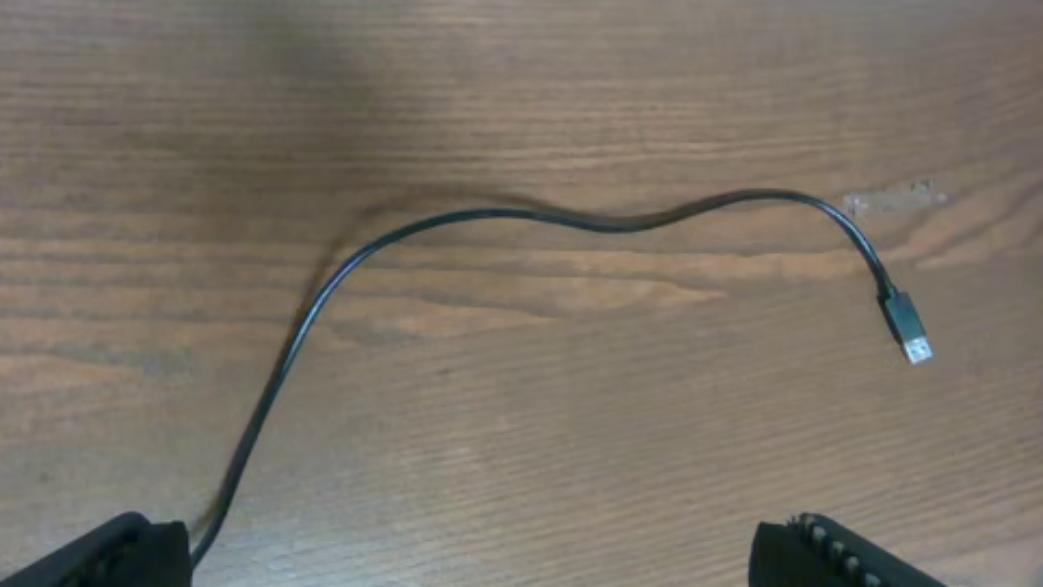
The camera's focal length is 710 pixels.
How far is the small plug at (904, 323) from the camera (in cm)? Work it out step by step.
Actual size: about 4.2 cm
Edges: (891, 294), (921, 361)
Apparent size = sqrt((921 - 891)^2 + (361 - 294)^2) = 73 px
Distance from the camera = focal length * actual size / apparent size = 710 * 4.2 / 73 = 40.8 cm
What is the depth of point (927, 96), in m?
0.457
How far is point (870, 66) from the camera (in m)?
0.448
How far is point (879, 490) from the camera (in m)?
0.379
